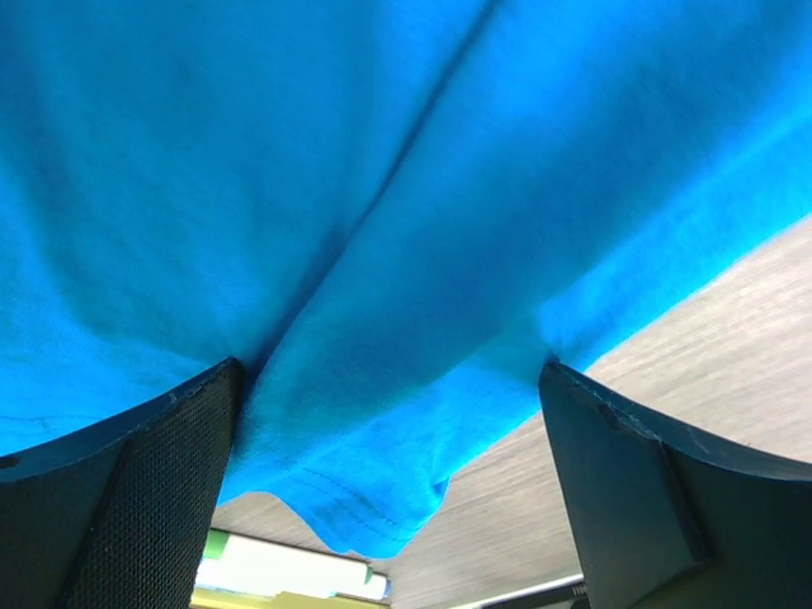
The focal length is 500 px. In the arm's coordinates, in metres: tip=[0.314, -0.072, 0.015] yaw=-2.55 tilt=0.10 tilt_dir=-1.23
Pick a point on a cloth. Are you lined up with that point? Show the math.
Cloth: at (390, 203)
Where the gripper would land: (395, 368)
Offset right in the image ≈ -0.001 m
Offset up in the image ≈ 0.057 m
Image right, in the arm's axes = (cos(yaw), sin(yaw)) = (cos(-2.55), sin(-2.55)) = (-0.830, -0.558)
Image up, in the arm's axes = (-sin(yaw), cos(yaw)) = (0.558, -0.830)
Move = offset right * image right + offset up * image up = -0.001 * (-0.830, -0.558) + 0.057 * (0.558, -0.830) = (0.033, -0.047) m
Goal = tip + move = (0.314, -0.072) + (0.033, -0.047) = (0.347, -0.119) m
Distance to move = sqrt(0.033^2 + (-0.047)^2) = 0.057 m
Lined up (within 0.02 m)? 0.057 >= 0.02, so no
